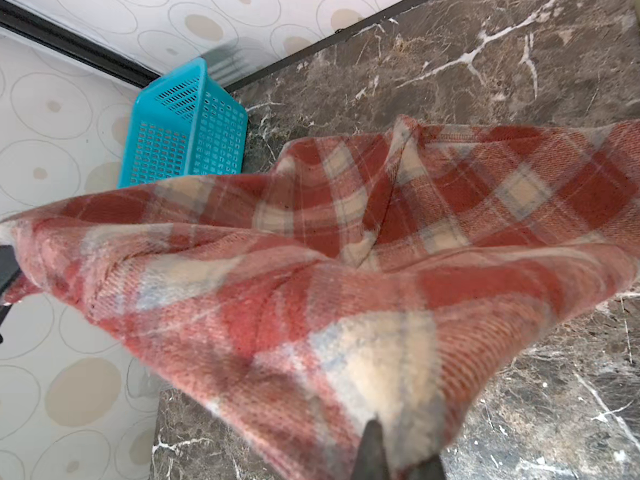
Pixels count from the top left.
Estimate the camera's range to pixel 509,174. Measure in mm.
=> I'd say 306 millimetres.
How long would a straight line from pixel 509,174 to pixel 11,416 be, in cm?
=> That's roughly 79.6 centimetres.
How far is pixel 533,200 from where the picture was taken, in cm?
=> That's 28.4 centimetres.
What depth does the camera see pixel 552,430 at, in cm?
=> About 28.1 centimetres.
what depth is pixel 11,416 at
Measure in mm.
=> It's about 685 millimetres away.
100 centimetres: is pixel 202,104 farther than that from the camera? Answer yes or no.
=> No
